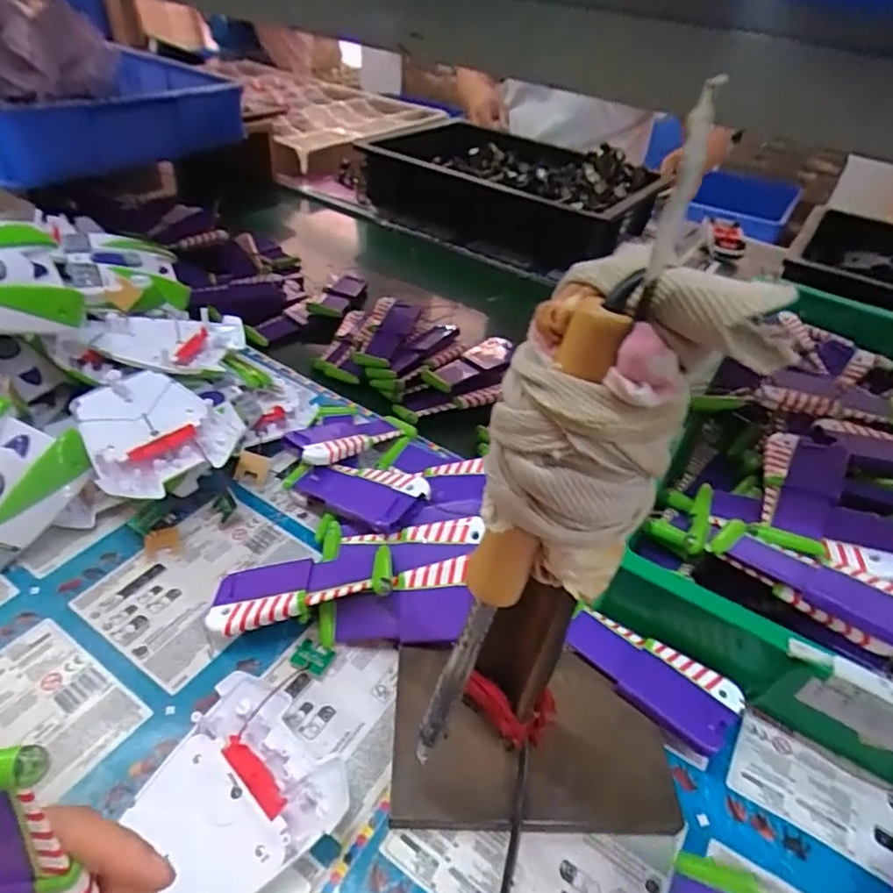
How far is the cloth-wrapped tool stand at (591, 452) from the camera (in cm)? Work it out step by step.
Edge pixels: (724, 78), (396, 822)
Real size ≈ 34.2 cm
Size in the image = √((724 - 396)² + (822 - 78)²) = 813 px
Focal length ≈ 590 px
Depth = focal length · real size / size in the image = 590 · 34.2 / 813 = 24.8 cm
